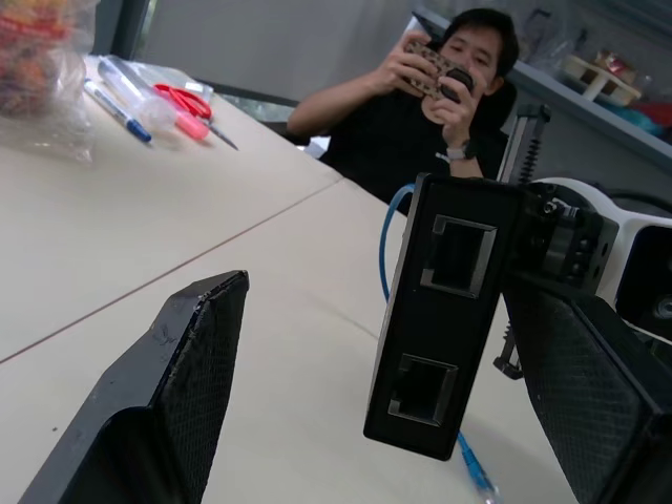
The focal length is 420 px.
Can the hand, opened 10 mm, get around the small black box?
No

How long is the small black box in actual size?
63 mm

